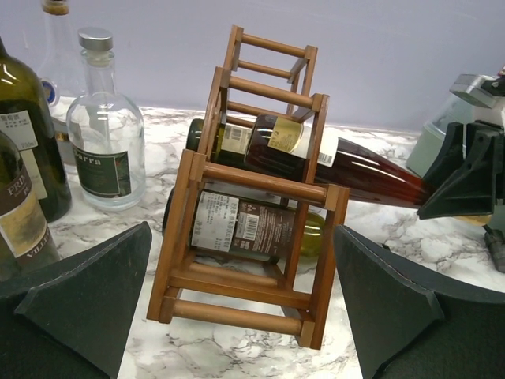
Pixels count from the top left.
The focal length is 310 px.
### If the wine bottle at 27,245 were knocked straight sideways toward the farther of the photo's left and right edges, which edge would it head for, left or right?
right

### With col = 1 - int(2 * x / width), which index would the wine bottle at 27,245 get, column 0 or column 1?
column 1

